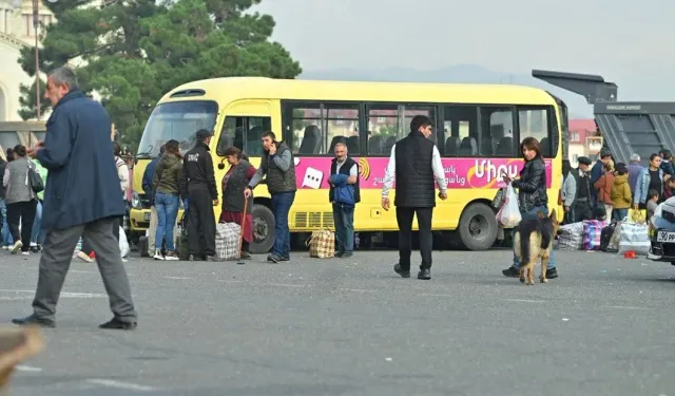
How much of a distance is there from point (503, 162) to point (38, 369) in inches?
817

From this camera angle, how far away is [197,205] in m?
23.3

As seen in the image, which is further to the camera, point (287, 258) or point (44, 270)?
point (287, 258)

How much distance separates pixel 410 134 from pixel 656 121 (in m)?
17.9

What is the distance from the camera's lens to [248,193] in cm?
2277

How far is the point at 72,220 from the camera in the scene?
11.5 metres

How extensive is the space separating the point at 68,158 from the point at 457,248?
18142 millimetres

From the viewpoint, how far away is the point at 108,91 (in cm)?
7494

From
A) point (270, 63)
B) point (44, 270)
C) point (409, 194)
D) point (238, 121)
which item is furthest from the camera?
point (270, 63)

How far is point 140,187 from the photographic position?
26.8m

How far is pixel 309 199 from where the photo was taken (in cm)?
2738

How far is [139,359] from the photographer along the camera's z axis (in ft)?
32.1

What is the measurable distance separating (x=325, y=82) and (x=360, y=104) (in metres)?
0.71

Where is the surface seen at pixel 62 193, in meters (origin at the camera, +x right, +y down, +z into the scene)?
(-1.86, -0.03, 11.58)

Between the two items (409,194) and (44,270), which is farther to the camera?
(409,194)

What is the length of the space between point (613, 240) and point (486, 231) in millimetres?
2243

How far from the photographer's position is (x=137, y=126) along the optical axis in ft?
246

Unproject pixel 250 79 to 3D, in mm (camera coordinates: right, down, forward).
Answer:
(-1419, -1927, 27906)

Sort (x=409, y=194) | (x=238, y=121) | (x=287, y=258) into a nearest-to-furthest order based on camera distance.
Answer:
(x=409, y=194), (x=287, y=258), (x=238, y=121)

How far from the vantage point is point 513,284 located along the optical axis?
1792 cm

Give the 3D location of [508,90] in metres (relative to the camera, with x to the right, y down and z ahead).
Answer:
(3.02, -1.90, 30.14)

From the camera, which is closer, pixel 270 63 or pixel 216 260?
pixel 216 260

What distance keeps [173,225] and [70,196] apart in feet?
40.2
